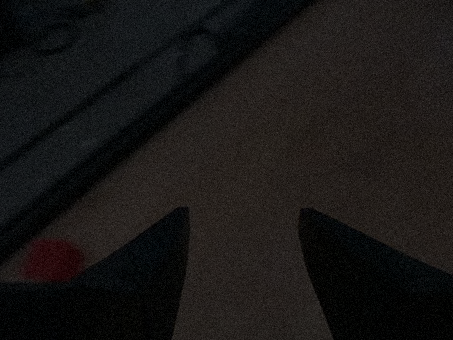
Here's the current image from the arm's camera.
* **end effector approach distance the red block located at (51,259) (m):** 0.089
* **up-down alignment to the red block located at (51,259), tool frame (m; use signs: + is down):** 0.079
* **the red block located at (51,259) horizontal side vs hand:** left
